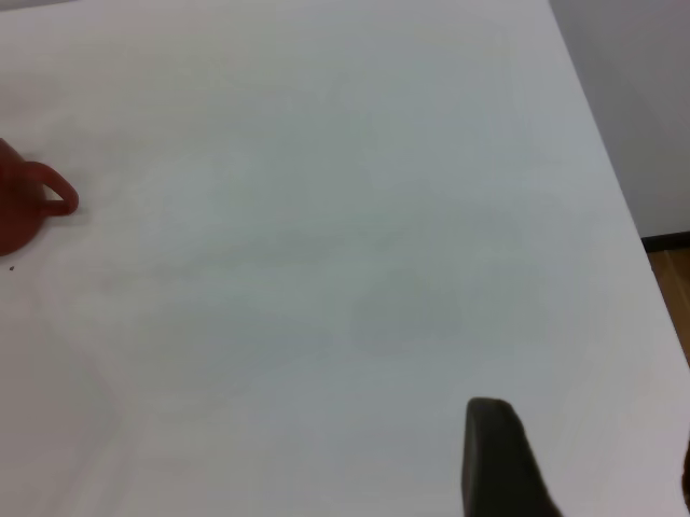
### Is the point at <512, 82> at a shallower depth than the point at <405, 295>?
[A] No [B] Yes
A

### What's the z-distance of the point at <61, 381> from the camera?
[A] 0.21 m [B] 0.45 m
B

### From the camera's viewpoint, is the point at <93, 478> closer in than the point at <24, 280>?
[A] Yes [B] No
A

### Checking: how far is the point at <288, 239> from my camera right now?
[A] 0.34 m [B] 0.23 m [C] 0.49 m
C

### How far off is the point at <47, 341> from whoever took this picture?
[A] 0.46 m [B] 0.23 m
A

